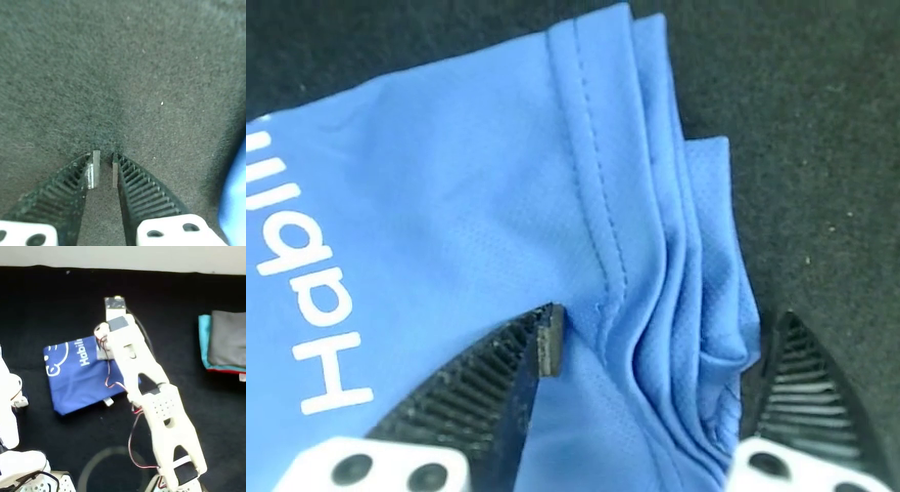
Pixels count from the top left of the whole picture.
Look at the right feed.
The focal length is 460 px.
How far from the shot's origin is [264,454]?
142 millimetres

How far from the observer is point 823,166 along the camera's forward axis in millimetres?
114

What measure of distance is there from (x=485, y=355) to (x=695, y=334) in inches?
1.99

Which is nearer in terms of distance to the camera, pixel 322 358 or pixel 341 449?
pixel 341 449

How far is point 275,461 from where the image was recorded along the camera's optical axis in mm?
141

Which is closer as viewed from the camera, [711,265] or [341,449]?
[341,449]

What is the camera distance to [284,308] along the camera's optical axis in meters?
0.148

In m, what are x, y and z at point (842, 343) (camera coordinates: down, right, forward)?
(0.028, 0.075, 0.129)

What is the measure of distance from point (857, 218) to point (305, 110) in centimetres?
15.1

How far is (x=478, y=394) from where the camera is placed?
94mm

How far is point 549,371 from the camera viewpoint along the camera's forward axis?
11.9cm

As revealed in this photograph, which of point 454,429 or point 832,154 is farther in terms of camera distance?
point 832,154

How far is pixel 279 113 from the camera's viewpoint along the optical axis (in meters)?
0.133

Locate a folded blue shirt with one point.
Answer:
[431,205]

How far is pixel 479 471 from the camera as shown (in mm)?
80

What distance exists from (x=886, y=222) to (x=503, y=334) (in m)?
0.099

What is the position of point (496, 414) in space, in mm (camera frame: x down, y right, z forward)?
(34, -14, 90)
